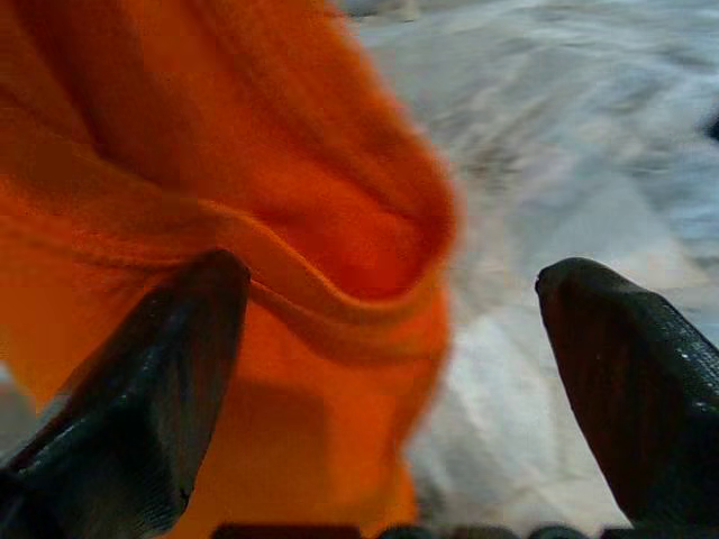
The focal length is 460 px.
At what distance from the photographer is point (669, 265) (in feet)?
2.905

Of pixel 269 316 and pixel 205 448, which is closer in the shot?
pixel 205 448

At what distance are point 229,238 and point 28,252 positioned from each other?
0.036 m

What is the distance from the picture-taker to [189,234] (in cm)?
9.6

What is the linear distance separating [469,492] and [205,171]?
0.772 metres

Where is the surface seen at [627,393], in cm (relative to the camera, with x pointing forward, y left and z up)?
(6.9, -4.1, -2.0)

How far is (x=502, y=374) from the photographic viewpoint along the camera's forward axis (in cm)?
83.1

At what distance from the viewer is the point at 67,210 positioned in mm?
85

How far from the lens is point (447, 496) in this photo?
734 mm

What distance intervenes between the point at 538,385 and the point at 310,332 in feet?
2.634

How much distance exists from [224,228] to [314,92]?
0.128 feet

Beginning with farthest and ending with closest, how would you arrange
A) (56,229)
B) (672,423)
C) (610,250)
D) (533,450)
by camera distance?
(610,250) → (533,450) → (56,229) → (672,423)

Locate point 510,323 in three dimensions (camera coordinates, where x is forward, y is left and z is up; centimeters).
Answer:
(87.4, -28.9, -11.3)

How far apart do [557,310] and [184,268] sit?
0.075 m

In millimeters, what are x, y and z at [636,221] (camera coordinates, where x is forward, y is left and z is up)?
(931, -566, 89)

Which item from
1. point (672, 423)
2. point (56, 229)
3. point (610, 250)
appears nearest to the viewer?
point (672, 423)

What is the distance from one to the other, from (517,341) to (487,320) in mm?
67

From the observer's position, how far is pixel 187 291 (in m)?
0.076

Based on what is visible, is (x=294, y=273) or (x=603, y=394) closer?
(x=603, y=394)

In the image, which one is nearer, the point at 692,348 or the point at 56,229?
the point at 692,348

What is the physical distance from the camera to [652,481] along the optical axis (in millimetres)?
64

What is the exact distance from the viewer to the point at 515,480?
0.732 metres

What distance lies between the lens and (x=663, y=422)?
61 millimetres
